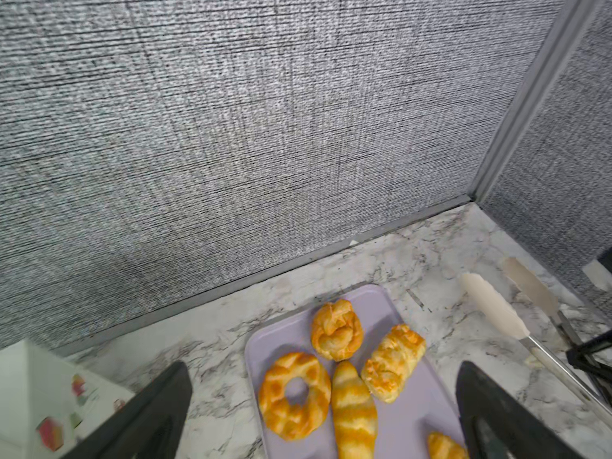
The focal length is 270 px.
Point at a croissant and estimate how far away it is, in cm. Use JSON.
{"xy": [355, 415], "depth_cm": 36.2}
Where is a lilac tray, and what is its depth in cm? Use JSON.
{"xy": [422, 412], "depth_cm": 39.6}
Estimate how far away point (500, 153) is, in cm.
63.8
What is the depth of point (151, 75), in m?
0.29
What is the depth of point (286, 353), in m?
0.42
